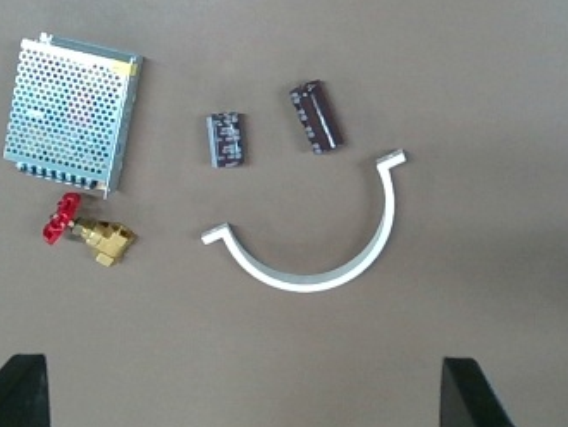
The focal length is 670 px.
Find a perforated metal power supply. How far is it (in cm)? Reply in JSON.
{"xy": [76, 86], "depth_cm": 58.3}
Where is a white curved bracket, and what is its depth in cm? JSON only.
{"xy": [271, 276], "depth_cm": 61.6}
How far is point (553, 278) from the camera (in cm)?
62.3
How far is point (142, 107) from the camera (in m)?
0.62
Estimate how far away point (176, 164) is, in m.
0.62
